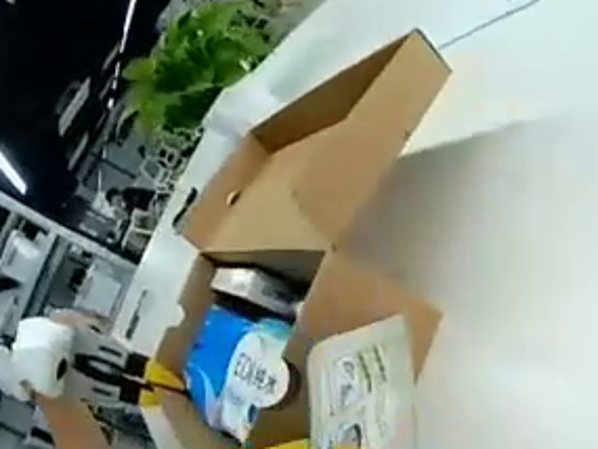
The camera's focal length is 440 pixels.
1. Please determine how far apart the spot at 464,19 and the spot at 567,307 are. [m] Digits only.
0.37
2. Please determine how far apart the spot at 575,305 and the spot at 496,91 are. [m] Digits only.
0.21
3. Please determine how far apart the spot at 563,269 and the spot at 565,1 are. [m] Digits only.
0.25
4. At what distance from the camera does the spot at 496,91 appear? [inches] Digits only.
13
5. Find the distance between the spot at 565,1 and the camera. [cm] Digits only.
30
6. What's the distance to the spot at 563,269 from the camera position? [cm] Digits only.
21
